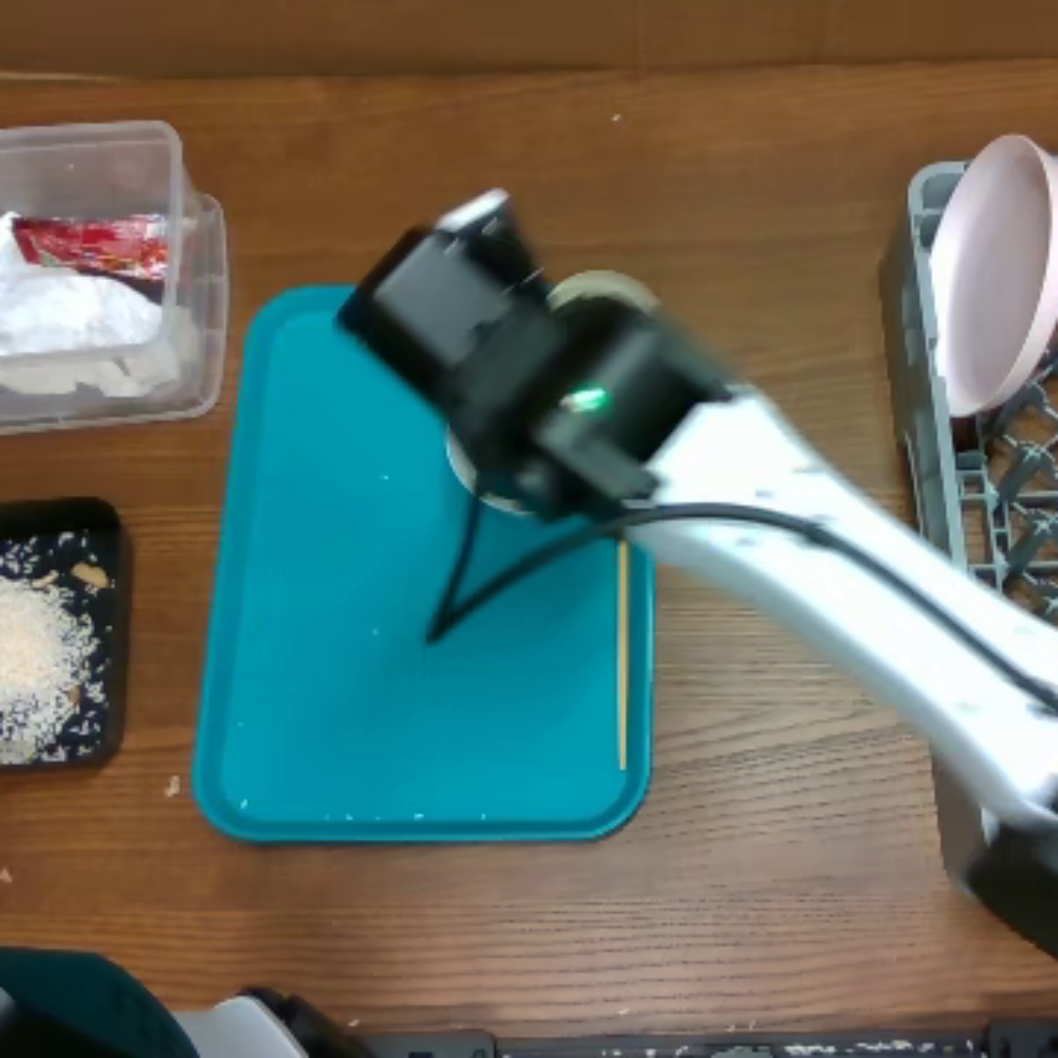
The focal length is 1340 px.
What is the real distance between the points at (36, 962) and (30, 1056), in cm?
3.1
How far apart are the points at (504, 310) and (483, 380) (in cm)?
3.0
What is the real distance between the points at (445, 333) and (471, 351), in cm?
1.3
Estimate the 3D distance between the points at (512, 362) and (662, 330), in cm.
6.8
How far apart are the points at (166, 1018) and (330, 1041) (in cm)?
24.0
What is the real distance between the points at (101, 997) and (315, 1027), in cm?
27.5
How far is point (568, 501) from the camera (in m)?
0.51
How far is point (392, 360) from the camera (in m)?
0.56
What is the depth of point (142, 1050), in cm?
43.7
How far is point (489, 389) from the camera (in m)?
0.54
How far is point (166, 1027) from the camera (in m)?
0.48
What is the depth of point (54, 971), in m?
0.43
